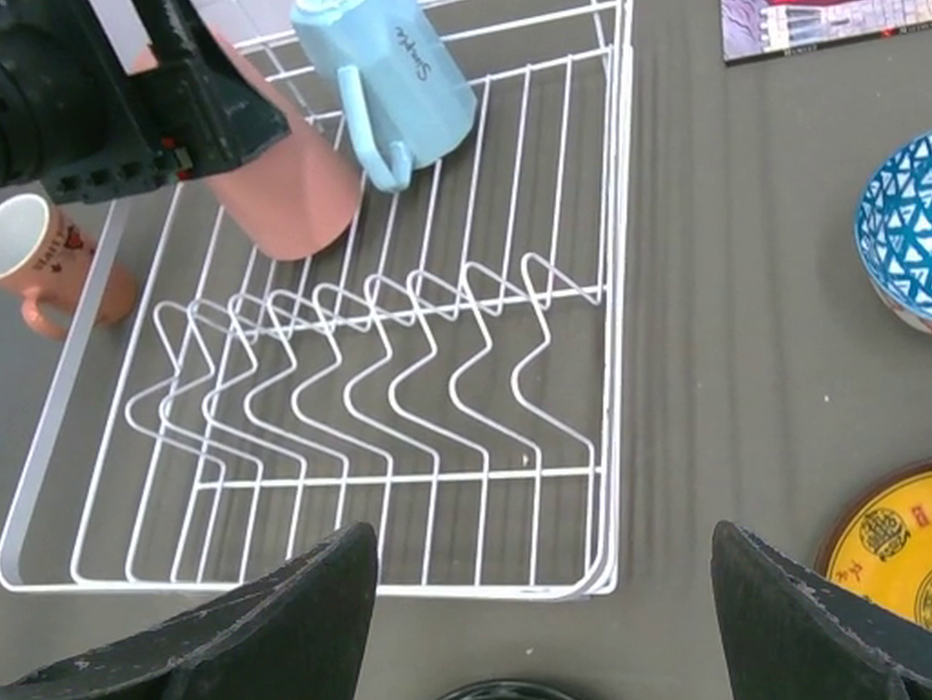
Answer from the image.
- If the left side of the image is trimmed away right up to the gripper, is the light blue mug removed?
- yes
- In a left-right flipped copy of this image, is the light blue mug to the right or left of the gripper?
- right
